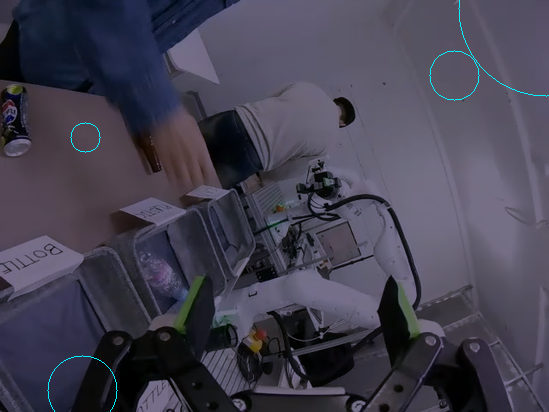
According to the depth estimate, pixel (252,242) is 1.11 m from the camera.
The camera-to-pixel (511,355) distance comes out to 2.06 m.
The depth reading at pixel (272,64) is 2.56 m.
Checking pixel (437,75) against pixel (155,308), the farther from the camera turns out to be pixel (437,75).
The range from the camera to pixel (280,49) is 2.50 m.
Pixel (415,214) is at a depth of 2.74 m.
